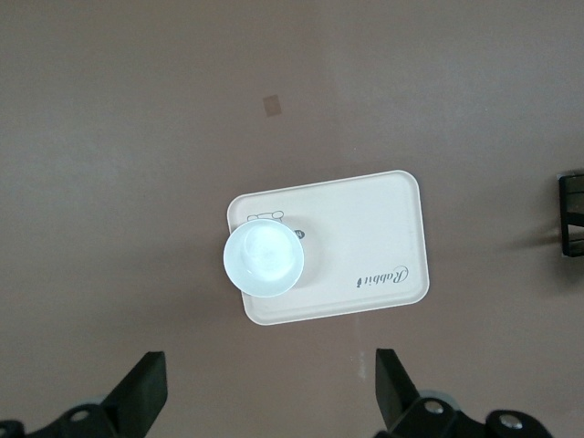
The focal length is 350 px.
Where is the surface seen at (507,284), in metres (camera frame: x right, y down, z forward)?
(0.352, 0.101, 0.580)

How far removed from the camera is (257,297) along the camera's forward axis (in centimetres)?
58.7

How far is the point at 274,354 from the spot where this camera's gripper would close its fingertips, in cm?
46.8

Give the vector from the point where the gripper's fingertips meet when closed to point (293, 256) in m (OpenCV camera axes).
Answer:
(0.008, -0.009, 0.388)

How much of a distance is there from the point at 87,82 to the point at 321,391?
2.078ft

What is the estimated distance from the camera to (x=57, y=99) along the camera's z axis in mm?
550

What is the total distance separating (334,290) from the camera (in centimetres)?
58.4

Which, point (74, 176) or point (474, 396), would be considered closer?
point (74, 176)

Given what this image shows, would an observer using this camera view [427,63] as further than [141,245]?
No

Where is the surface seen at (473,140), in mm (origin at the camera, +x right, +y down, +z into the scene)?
(278, -128, 549)

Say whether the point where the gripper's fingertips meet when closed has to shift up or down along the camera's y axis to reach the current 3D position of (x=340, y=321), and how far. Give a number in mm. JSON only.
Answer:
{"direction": "down", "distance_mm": 103}

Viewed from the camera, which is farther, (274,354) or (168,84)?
(274,354)

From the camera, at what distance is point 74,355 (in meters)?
0.61

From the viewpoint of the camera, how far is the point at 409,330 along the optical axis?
1.947 ft

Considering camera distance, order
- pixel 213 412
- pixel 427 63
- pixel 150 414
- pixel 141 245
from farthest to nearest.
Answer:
pixel 213 412 > pixel 141 245 > pixel 427 63 > pixel 150 414

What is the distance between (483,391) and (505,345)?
0.09 meters

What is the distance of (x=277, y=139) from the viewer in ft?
1.82

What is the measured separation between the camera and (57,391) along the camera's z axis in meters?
0.62

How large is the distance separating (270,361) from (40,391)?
0.41m

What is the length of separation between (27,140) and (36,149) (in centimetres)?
1.7

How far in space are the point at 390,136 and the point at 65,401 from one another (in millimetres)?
718

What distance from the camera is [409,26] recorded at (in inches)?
20.73

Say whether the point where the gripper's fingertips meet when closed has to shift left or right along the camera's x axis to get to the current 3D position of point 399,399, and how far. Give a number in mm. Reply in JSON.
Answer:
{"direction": "right", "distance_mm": 44}

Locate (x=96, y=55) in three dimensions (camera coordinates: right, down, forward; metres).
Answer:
(-0.306, -0.259, 0.540)

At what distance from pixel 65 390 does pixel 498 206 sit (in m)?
0.80

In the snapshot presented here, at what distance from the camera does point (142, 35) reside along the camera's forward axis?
53.5 centimetres

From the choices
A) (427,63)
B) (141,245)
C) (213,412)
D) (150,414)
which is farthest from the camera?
(213,412)
